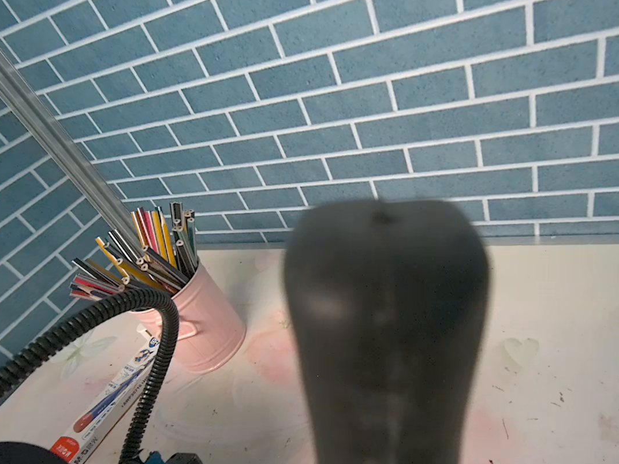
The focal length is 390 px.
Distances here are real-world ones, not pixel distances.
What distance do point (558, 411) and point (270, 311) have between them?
0.38 m

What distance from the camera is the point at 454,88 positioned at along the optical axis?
0.43m

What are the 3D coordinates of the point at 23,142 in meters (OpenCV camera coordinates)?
(-0.475, -0.139, 0.772)

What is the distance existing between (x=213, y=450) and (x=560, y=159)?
0.50m

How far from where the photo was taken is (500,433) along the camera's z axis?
316mm

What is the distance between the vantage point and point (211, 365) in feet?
1.71

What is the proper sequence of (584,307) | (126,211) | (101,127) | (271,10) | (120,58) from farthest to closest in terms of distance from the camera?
(126,211) → (101,127) → (120,58) → (271,10) → (584,307)

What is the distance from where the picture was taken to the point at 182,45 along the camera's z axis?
1.848ft

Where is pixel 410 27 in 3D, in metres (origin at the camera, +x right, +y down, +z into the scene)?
(0.111, -0.201, 0.412)

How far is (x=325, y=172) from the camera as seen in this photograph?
584 millimetres

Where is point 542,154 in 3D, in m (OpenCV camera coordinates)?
(0.275, -0.085, 0.422)

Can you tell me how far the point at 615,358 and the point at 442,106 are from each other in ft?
1.01

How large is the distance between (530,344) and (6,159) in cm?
84.2

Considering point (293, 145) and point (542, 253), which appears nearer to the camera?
point (542, 253)

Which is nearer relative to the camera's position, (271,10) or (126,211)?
(271,10)

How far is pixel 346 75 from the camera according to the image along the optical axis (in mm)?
479

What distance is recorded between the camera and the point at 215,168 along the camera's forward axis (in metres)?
0.69

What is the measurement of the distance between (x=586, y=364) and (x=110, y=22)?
69.7 centimetres

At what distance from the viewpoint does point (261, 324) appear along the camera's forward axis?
554 millimetres

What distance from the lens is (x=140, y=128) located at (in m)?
0.71

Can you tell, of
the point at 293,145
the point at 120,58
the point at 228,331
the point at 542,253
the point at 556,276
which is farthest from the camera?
the point at 120,58

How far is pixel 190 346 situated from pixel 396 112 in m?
0.37
